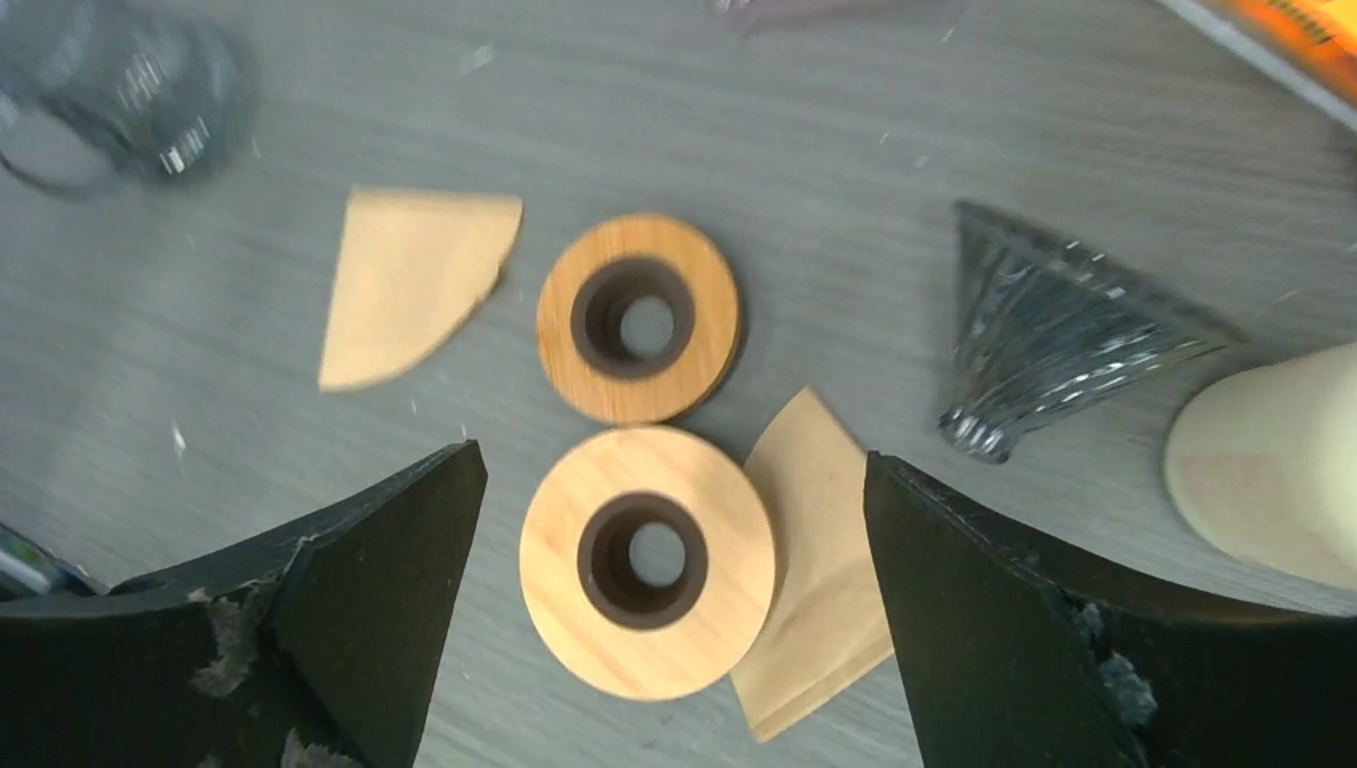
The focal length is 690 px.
Query: I'm about to grab the wooden disc at (647, 640). How wide is it in centimetres?
Result: 12
Query: Give me the range from the camera to the wooden disc at (647, 640). (in centimetres)
Result: 30
